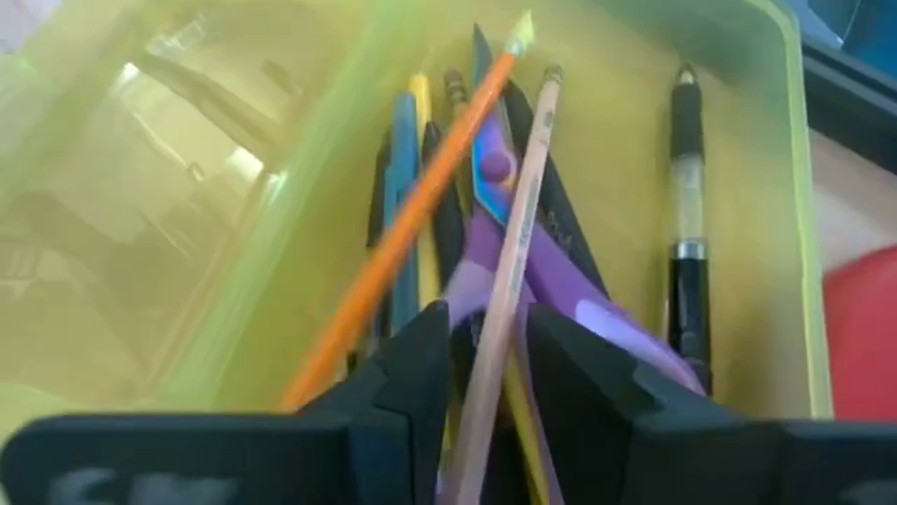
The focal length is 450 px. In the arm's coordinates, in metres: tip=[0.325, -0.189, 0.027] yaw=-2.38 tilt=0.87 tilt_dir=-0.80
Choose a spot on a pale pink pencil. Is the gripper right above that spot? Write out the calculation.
Pale pink pencil: pixel (481, 406)
Spot straight below the gripper: (490, 329)
Offset right in the image ≈ -0.003 m
Offset up in the image ≈ -0.019 m
Image right, in the arm's axes = (cos(yaw), sin(yaw)) = (cos(-2.38), sin(-2.38)) = (-0.724, -0.690)
Image up, in the arm's axes = (-sin(yaw), cos(yaw)) = (0.690, -0.724)
Move = offset right * image right + offset up * image up = -0.003 * (-0.724, -0.690) + (-0.019) * (0.690, -0.724) = (-0.011, 0.016) m
Goal = tip + move = (0.325, -0.189) + (-0.011, 0.016) = (0.314, -0.173) m
Length of the move = sqrt((-0.011)^2 + 0.016^2) = 0.019 m
Lined up (within 0.02 m)? 0.019 < 0.02, so yes
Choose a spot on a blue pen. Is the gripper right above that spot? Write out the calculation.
Blue pen: pixel (402, 160)
Spot straight below the gripper: (490, 329)
Offset right in the image ≈ -0.026 m
Offset up in the image ≈ 0.059 m
Image right, in the arm's axes = (cos(yaw), sin(yaw)) = (cos(-2.38), sin(-2.38)) = (-0.724, -0.690)
Image up, in the arm's axes = (-sin(yaw), cos(yaw)) = (0.690, -0.724)
Move = offset right * image right + offset up * image up = -0.026 * (-0.724, -0.690) + 0.059 * (0.690, -0.724) = (0.060, -0.025) m
Goal = tip + move = (0.325, -0.189) + (0.060, -0.025) = (0.385, -0.214) m
Length of the move = sqrt(0.060^2 + (-0.025)^2) = 0.065 m
Lined up (within 0.02 m)? 0.065 >= 0.02, so no
